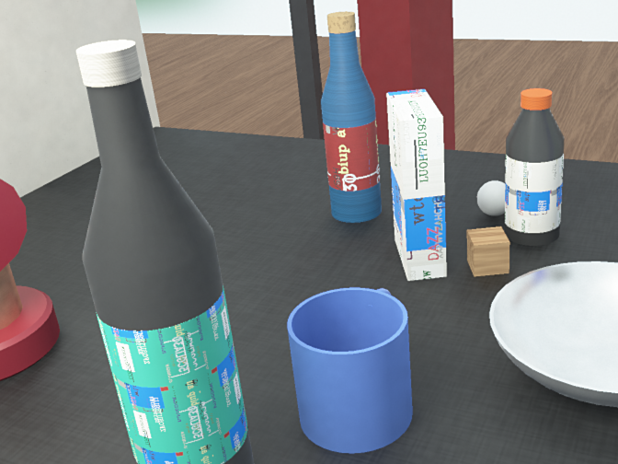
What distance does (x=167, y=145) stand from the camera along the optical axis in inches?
46.98

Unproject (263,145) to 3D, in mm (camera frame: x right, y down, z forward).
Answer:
(-68, -130, 1147)

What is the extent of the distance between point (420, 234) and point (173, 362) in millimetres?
343

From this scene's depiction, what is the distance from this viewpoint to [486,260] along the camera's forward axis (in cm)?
73.2

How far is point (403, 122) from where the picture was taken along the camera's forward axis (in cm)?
67.3

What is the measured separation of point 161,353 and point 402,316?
184 millimetres

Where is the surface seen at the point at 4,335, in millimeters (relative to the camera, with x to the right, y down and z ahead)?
(-262, 89, 665)

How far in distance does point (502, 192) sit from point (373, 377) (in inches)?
15.33

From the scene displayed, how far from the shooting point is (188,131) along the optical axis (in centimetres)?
124.7

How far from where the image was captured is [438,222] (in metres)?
0.72

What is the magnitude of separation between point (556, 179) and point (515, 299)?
0.18 metres

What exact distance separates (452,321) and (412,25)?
46.80 inches

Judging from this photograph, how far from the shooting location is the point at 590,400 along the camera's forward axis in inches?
20.42

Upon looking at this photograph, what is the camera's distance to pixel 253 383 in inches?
24.57

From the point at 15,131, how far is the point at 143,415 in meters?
0.69

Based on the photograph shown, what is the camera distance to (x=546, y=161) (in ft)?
2.43

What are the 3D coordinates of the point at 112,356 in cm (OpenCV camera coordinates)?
(-11.6, 7.4, 45.4)

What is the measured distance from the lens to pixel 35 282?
824 mm
